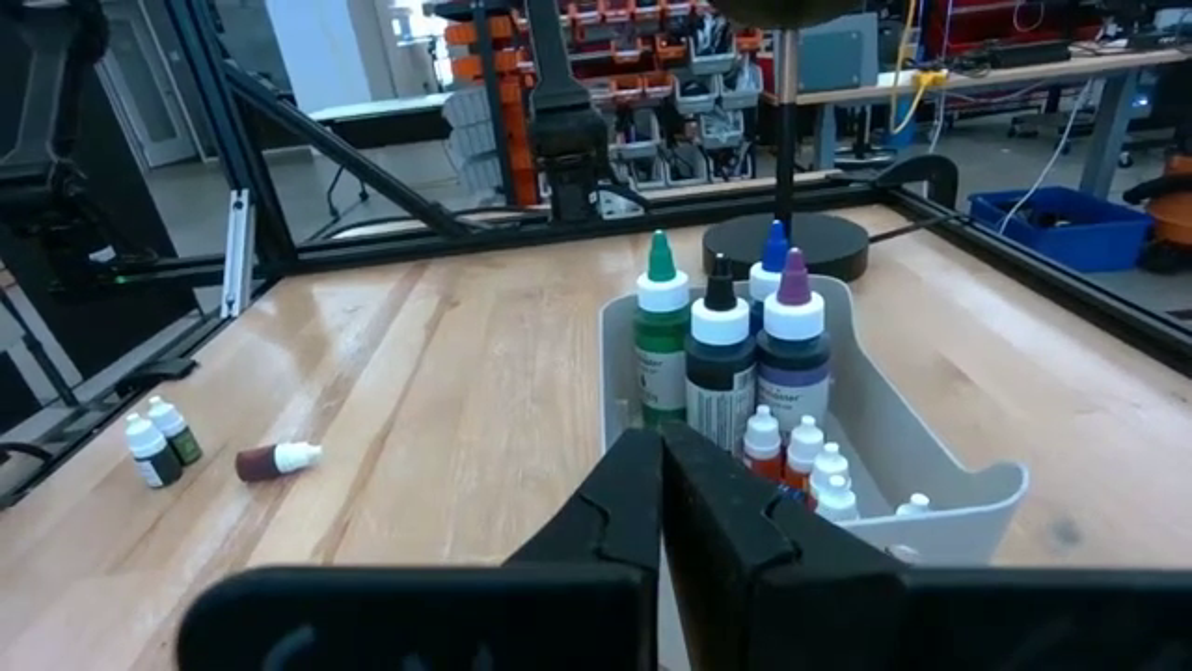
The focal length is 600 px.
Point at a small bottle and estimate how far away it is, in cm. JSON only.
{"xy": [155, 459], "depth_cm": 36.8}
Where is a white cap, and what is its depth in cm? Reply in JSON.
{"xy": [764, 437], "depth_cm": 28.8}
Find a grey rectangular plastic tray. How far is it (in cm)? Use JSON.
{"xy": [904, 465], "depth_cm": 26.9}
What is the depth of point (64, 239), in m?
0.680
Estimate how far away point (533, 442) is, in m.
0.372
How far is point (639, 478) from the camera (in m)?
0.080
